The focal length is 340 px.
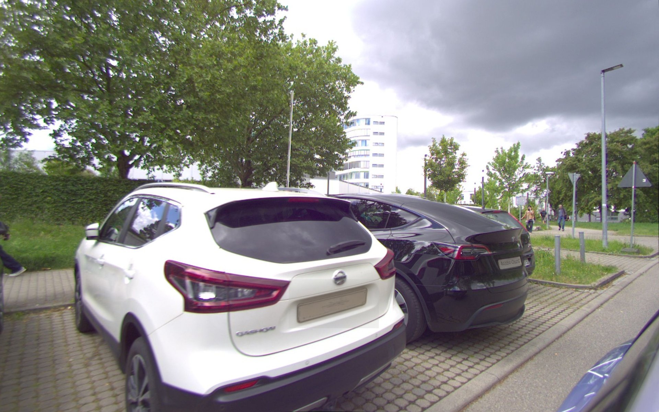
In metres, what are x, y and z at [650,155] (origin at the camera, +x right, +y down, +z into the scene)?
(34.54, -4.78, 36.11)

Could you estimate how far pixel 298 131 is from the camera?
75.4 ft

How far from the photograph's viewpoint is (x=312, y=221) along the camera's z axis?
2.41 m

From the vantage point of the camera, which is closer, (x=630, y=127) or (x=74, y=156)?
(x=74, y=156)

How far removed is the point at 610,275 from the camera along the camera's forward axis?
697 cm

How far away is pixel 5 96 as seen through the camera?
11757mm

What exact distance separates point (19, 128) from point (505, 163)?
28.4m

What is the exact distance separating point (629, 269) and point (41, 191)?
16322 millimetres

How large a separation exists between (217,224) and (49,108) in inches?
527

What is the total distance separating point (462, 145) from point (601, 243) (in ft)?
30.4

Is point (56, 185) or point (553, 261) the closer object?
point (553, 261)

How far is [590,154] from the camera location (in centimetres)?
3564

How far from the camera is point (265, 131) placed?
2481 cm

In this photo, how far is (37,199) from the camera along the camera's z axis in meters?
10.5

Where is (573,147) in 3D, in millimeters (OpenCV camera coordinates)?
(28833, -6052, 39502)

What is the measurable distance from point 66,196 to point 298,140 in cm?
1347

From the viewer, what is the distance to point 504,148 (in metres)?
26.7

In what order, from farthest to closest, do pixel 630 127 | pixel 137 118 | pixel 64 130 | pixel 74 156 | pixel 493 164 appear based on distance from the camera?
1. pixel 630 127
2. pixel 493 164
3. pixel 74 156
4. pixel 64 130
5. pixel 137 118

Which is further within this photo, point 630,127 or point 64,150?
point 630,127

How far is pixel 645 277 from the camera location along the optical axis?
287 inches

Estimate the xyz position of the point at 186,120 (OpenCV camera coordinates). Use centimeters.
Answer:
(-473, -267, 1165)

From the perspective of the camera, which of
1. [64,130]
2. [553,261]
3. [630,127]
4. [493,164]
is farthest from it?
[630,127]

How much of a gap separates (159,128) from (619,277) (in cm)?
1300
